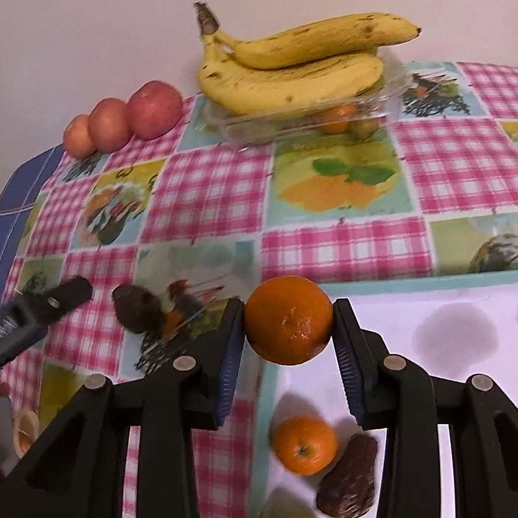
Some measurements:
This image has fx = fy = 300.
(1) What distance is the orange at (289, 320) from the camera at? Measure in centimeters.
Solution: 10.3 centimeters, roughly.
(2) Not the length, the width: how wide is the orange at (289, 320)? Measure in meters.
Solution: Around 0.033 meters, I'd say.
